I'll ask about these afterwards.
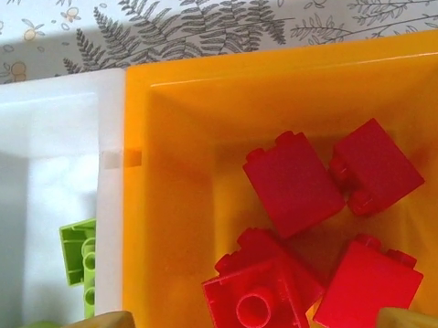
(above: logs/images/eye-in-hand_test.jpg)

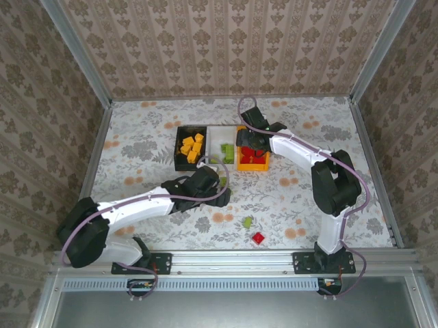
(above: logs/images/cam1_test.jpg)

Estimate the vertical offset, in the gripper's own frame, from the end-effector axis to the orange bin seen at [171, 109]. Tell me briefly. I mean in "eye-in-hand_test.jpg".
Target offset 4.2 cm up.
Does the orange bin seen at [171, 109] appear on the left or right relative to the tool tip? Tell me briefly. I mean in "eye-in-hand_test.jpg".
left
